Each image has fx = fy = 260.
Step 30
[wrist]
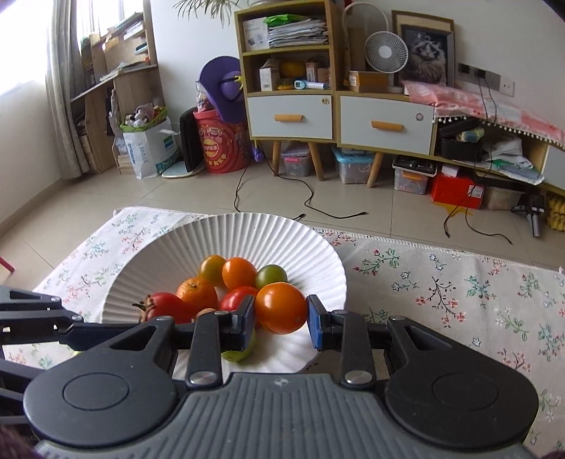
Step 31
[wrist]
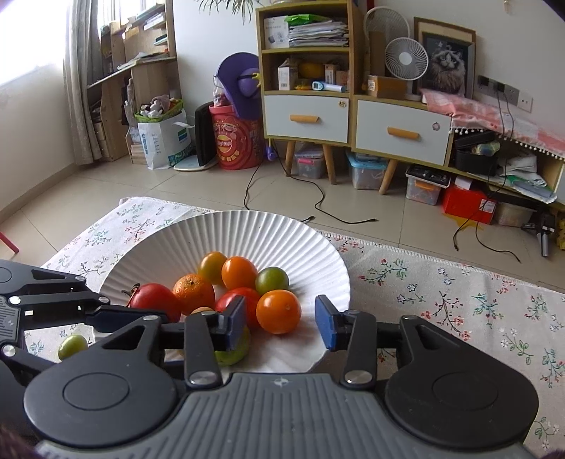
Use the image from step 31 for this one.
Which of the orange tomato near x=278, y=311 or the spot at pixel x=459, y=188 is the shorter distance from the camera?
The orange tomato near x=278, y=311.
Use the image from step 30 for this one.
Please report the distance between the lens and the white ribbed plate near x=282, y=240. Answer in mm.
254 mm.
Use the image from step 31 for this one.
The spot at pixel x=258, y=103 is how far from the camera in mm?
1107 mm.
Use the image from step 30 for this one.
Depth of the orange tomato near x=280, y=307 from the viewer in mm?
131 mm.
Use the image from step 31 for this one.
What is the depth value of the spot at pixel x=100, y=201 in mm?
1194 mm.
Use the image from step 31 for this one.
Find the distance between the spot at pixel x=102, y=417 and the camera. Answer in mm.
32 mm.
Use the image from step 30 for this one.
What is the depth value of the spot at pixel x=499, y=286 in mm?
205 mm.
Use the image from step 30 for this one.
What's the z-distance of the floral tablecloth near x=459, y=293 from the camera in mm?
212 mm.
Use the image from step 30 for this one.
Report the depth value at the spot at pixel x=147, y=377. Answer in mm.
49 mm.
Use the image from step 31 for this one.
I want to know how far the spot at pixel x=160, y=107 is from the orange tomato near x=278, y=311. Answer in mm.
1518 mm.
